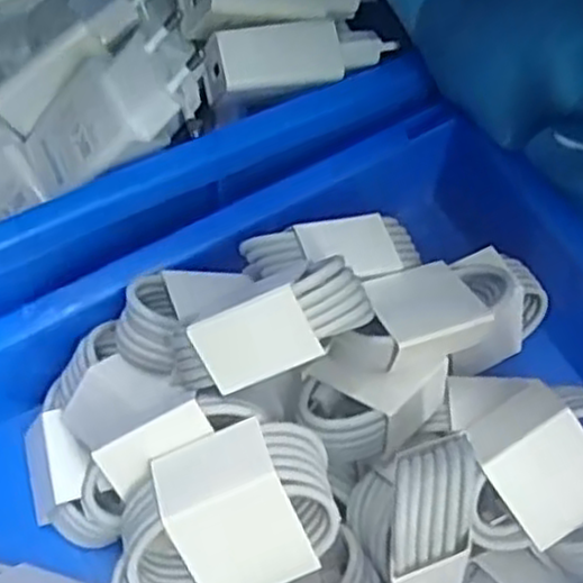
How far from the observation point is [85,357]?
1.019 feet

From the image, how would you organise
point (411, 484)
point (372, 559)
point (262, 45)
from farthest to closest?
point (262, 45), point (372, 559), point (411, 484)

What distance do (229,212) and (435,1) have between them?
11.1 cm

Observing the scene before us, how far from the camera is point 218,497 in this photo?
0.242 m

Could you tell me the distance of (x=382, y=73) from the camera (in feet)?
1.057

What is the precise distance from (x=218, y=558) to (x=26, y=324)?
0.111 m

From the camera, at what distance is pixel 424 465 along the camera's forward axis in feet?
0.799

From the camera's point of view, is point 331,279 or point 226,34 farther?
point 226,34

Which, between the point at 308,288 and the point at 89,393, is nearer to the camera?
the point at 308,288

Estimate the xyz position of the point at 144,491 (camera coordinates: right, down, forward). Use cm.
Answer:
(-4.5, 6.1, 25.4)

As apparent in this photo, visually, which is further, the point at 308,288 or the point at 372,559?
the point at 372,559

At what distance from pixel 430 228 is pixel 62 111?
0.579ft

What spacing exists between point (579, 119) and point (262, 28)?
122mm

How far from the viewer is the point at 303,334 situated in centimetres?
24.6

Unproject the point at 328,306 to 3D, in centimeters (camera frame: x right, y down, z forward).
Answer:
(1.1, 0.4, 24.8)

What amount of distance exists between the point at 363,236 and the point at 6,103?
0.468 feet

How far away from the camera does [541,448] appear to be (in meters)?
0.271

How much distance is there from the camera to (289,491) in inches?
9.68

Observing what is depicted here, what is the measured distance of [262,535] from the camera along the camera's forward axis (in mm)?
248

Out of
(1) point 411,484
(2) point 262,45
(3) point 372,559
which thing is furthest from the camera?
(2) point 262,45

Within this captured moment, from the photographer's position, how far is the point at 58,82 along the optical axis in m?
0.313

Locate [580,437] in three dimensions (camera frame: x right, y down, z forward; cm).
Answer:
(9.6, 4.9, 27.2)

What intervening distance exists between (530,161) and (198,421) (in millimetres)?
164
